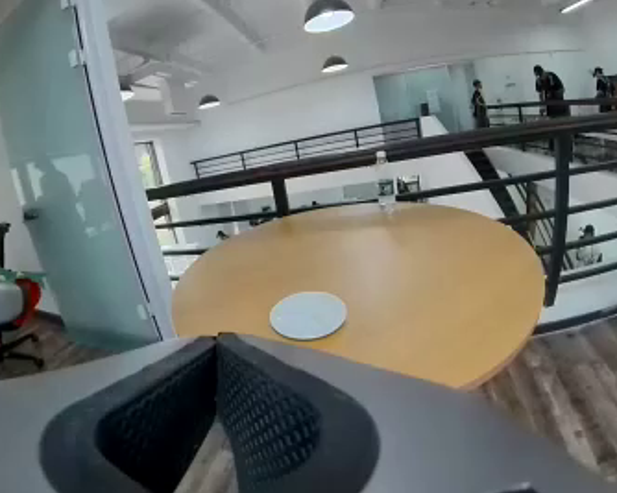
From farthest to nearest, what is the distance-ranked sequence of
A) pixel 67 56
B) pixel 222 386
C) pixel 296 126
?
1. pixel 296 126
2. pixel 67 56
3. pixel 222 386

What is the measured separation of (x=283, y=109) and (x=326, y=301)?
5570mm

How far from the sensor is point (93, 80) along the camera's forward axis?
0.98 m

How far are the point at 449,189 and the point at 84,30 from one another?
1.99 metres

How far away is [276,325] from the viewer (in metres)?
0.56

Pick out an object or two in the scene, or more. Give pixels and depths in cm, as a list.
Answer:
- plate (307, 316): 58.0 cm

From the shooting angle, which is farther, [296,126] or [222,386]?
[296,126]

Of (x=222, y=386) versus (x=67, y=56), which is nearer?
(x=222, y=386)

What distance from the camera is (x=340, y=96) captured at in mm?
5211

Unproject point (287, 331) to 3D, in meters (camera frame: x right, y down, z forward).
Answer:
(-0.037, 0.164, 0.545)

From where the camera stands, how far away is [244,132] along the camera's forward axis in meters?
5.50

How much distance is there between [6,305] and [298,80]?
6061 mm

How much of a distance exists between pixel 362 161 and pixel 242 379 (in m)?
1.13

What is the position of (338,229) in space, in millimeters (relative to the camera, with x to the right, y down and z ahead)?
(118, -62, 1100)

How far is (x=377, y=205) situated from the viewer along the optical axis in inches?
50.48

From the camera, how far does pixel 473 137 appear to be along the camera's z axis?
997mm

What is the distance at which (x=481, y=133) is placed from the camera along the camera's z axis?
0.99m

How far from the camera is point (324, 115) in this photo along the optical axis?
5353mm
